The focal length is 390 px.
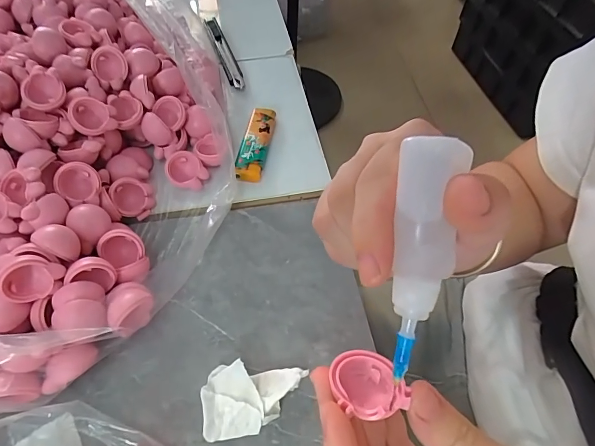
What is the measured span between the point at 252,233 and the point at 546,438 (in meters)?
0.267

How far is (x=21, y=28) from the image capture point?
35.2cm

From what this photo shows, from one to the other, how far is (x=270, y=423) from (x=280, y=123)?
0.243 metres

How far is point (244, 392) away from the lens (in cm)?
22.1

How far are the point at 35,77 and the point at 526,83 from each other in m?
1.557

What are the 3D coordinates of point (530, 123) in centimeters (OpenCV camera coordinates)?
(83.5, -36.1, 151.1)

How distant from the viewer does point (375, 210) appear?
145mm

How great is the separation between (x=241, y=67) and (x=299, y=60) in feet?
4.921

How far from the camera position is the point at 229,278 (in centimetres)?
27.4

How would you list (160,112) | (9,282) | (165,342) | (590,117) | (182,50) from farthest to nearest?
(182,50)
(160,112)
(590,117)
(165,342)
(9,282)

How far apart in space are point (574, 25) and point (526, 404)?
1.289 m

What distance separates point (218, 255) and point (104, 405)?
0.387ft

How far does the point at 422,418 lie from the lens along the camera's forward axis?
15.9 centimetres

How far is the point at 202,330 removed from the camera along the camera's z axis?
0.253 m

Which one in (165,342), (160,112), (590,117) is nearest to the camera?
(165,342)

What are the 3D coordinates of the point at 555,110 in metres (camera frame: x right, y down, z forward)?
(0.194, -0.085, 0.317)

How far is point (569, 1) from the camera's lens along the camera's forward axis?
1213mm

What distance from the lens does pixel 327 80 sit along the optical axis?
5.158ft

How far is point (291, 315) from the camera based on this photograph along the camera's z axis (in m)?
0.261

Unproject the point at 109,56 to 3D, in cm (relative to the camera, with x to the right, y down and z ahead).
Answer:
(-15.4, -13.6, 30.9)

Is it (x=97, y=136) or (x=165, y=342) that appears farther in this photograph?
(x=97, y=136)

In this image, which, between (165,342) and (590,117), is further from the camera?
(590,117)

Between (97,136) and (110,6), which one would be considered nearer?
(97,136)
